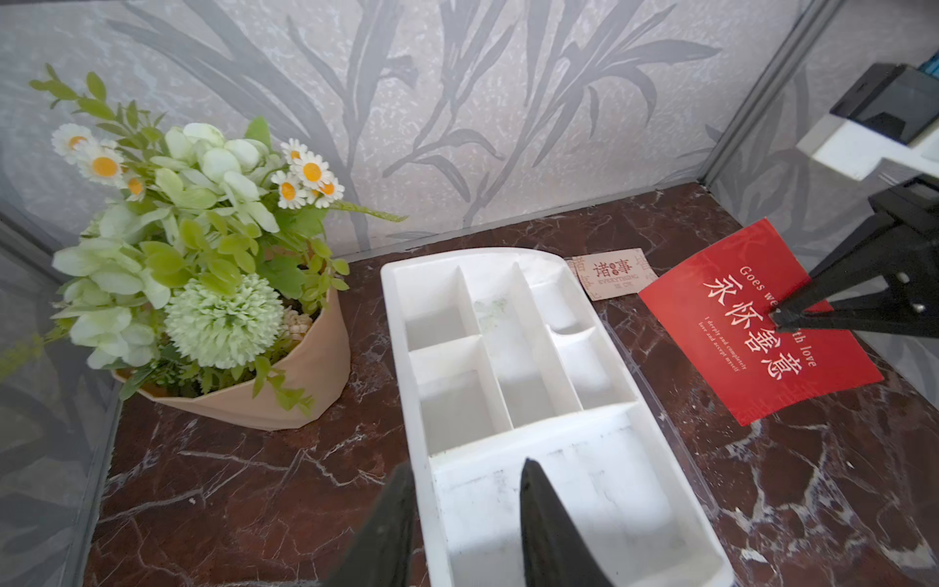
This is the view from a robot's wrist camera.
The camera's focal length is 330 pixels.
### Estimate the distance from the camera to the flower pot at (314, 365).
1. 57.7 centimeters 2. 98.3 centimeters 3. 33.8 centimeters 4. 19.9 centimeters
3

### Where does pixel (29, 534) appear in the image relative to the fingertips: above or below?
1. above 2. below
2

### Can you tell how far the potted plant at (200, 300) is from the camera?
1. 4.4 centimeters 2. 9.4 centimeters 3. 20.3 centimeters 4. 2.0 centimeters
3

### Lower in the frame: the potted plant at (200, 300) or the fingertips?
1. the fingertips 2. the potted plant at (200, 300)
1

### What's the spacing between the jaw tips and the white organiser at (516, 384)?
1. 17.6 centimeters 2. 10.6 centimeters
1

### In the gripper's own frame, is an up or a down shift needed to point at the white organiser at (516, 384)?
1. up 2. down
2

